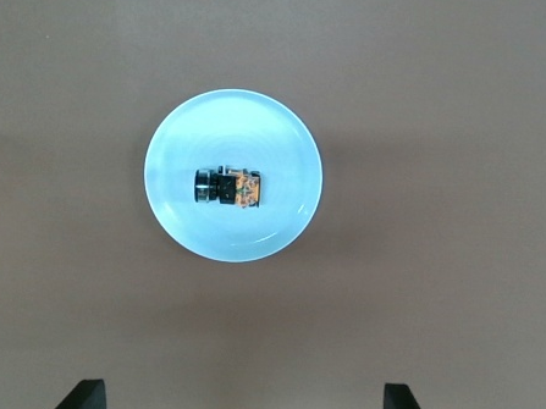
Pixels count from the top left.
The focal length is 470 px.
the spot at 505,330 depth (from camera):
57.5 cm.
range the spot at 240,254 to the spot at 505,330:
34.4 cm.
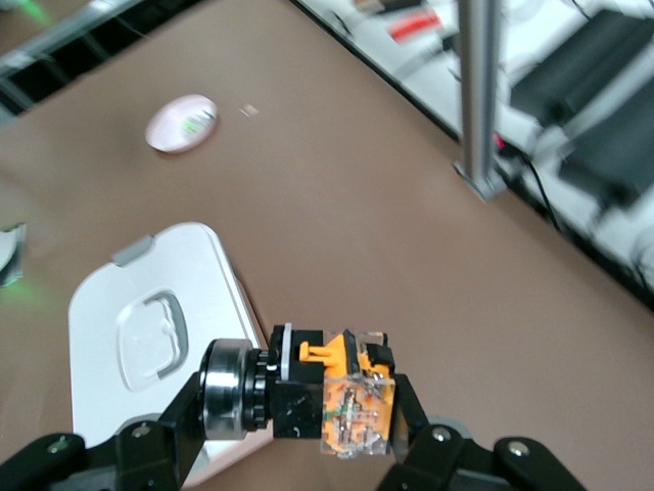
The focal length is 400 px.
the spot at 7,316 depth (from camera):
83.0 cm.
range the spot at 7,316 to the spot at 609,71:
125.0 cm.
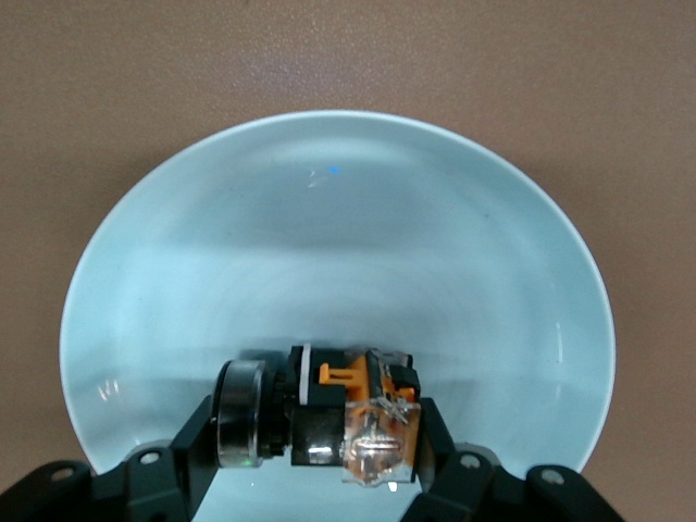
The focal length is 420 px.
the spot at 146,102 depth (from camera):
13.2 cm.
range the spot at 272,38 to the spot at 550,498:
14.4 cm.
